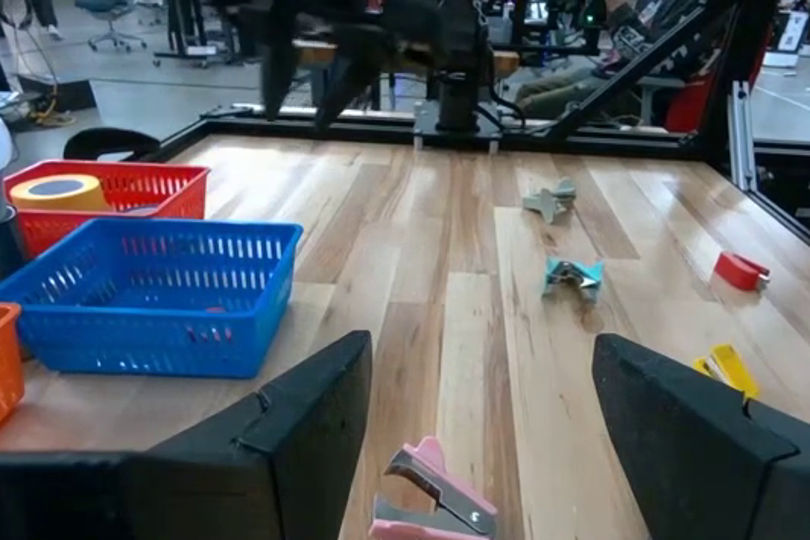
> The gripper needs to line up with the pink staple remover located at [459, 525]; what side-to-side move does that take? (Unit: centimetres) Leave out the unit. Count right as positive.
-0.2
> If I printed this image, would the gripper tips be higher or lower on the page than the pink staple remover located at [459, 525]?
higher
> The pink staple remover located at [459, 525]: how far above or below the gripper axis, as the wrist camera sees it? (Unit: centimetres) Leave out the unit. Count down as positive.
12.4
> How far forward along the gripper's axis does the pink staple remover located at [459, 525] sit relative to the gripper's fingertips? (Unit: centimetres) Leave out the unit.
7.2
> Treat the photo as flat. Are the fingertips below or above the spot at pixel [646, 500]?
above
